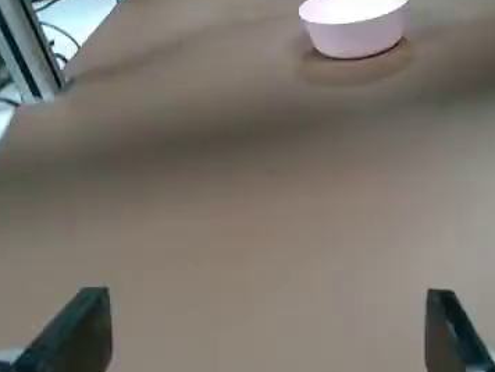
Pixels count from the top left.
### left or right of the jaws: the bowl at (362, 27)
Right.

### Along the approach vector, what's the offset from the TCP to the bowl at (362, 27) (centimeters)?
39.6 centimeters.

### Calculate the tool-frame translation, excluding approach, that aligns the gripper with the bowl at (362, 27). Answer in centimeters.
Right by 6.2 centimeters / up by 9.5 centimeters.

